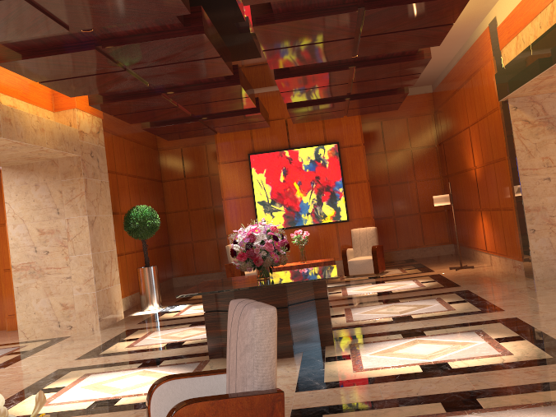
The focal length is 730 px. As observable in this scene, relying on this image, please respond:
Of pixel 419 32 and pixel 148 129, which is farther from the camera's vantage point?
pixel 148 129

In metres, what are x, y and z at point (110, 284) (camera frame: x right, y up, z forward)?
(-2.78, -1.27, 12.15)

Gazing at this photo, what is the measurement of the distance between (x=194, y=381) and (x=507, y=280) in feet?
27.5

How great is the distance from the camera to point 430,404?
4989 millimetres

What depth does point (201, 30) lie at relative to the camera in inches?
282

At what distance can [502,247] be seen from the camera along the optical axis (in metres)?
12.5

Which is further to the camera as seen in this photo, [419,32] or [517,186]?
[517,186]

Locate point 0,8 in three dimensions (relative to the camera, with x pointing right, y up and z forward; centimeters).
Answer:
(-219, 157, 567)

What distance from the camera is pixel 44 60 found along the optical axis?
7418 mm

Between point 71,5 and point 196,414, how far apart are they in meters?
3.81

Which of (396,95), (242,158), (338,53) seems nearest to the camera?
(338,53)

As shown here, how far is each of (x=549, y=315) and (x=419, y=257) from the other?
33.2 ft

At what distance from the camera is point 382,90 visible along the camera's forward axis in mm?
12664

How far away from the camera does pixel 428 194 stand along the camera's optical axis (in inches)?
702

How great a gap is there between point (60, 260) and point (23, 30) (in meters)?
5.73

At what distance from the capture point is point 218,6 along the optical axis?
9.26m

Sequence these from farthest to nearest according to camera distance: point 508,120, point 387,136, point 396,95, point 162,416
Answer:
point 387,136 → point 396,95 → point 508,120 → point 162,416

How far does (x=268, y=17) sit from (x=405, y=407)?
13.1 feet

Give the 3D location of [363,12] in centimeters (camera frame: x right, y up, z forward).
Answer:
(86, 196, 724)

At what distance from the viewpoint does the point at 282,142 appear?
15903mm

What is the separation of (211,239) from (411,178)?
517 cm

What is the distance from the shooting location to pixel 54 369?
27.2 feet

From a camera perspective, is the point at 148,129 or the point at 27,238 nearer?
the point at 27,238
